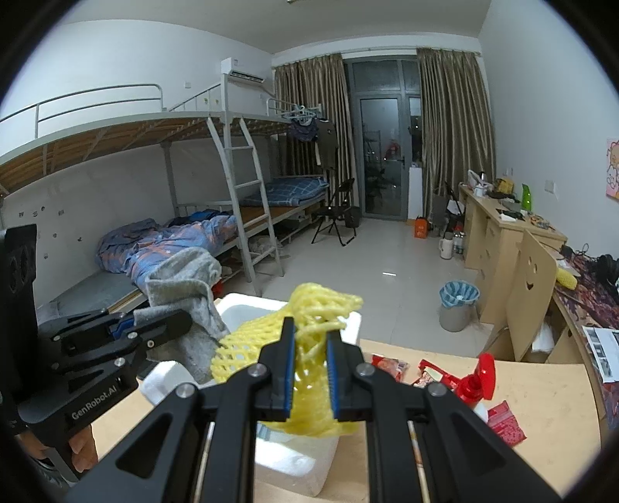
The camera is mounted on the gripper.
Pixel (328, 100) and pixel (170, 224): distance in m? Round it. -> 2.8 metres
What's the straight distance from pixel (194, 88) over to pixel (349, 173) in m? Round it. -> 2.5 metres
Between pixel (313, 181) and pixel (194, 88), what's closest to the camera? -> pixel (194, 88)
